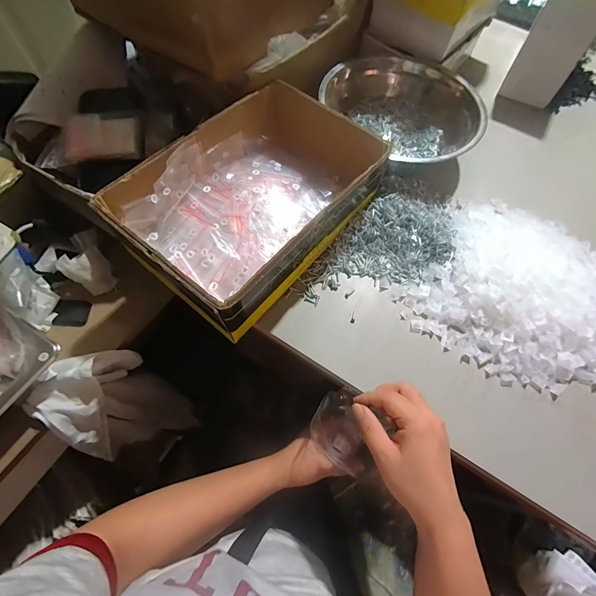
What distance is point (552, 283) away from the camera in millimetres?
380

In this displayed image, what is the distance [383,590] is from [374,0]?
89.8cm

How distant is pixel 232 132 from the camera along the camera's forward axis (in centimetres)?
43.6

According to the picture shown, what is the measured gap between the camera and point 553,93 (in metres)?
0.561

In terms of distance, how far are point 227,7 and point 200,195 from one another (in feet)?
0.692

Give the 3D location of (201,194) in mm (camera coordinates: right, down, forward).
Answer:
(-132, -141, 422)

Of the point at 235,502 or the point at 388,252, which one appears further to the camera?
the point at 388,252

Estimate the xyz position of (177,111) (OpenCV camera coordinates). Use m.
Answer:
(-0.178, -0.276, 0.457)

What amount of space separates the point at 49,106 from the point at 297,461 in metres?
0.593

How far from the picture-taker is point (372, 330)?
15.35 inches

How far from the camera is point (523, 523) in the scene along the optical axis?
0.606m

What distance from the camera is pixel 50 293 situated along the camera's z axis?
0.450 m

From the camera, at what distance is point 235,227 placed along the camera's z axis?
40.3 cm

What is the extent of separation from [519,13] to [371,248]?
0.787 metres

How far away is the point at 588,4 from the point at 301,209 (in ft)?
1.807

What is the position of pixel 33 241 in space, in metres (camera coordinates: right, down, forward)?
(-0.381, -0.081, 0.444)

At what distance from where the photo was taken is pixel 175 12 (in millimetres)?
340

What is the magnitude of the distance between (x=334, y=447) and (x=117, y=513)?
25.7 cm

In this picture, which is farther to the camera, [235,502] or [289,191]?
[289,191]

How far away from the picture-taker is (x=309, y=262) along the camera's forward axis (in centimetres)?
40.3
